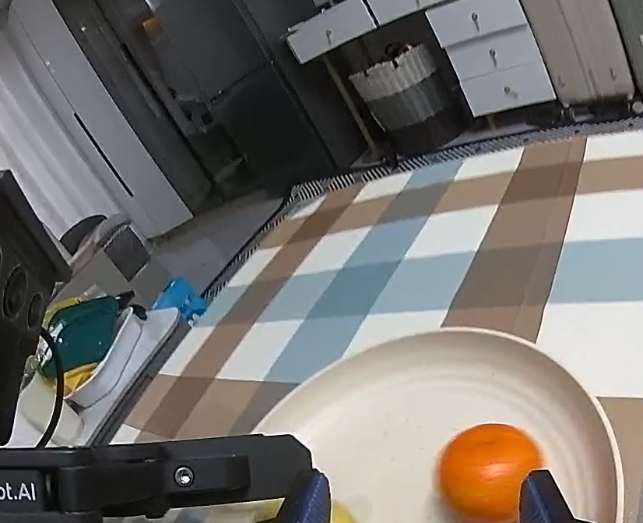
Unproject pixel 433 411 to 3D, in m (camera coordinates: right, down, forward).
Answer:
(0.054, 0.072, 0.219)

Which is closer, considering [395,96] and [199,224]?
[395,96]

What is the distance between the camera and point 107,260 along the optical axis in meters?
1.344

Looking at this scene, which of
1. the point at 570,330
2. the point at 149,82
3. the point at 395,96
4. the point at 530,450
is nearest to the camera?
the point at 530,450

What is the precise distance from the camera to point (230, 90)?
219.4 centimetres

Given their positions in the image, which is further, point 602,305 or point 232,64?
point 232,64

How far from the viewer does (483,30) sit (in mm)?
1530

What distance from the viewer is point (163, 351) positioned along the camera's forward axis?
31.64 inches

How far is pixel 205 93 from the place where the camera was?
7.452ft

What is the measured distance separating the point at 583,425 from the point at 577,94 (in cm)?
170.0

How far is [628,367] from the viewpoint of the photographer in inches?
6.88

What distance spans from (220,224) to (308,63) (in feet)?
3.500

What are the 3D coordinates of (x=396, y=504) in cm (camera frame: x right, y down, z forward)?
(3.0, 10.5, 18.7)

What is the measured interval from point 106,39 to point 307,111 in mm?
1469

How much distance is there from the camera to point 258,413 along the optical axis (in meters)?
0.312

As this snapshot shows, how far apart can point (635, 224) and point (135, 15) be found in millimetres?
2740

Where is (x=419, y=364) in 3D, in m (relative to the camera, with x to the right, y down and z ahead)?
(0.052, 0.054, 0.244)

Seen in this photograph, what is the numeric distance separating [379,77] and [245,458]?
72.94 inches

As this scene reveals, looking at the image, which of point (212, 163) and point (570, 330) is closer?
point (570, 330)

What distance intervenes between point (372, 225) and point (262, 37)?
1806 mm

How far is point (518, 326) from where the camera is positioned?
23.9 cm

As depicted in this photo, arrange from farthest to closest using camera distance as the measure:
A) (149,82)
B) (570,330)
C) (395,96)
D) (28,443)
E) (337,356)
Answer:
(149,82)
(395,96)
(28,443)
(337,356)
(570,330)

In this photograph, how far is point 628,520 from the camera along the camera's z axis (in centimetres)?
12.1
